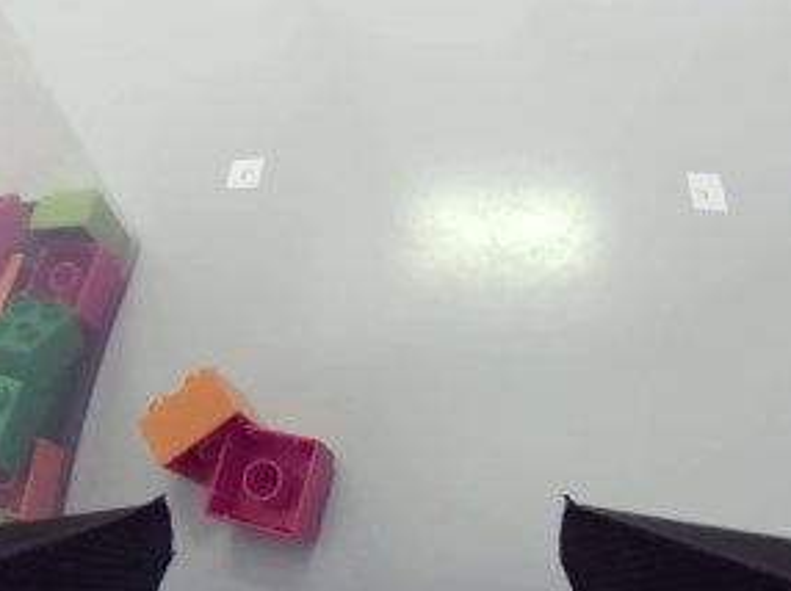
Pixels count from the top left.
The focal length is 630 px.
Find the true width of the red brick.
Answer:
Roughly 0.04 metres
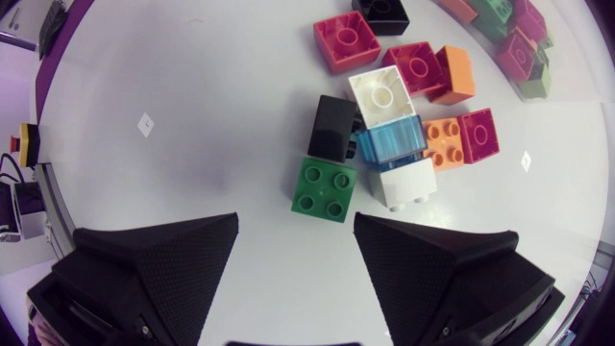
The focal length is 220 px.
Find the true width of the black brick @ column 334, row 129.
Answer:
Roughly 0.02 metres
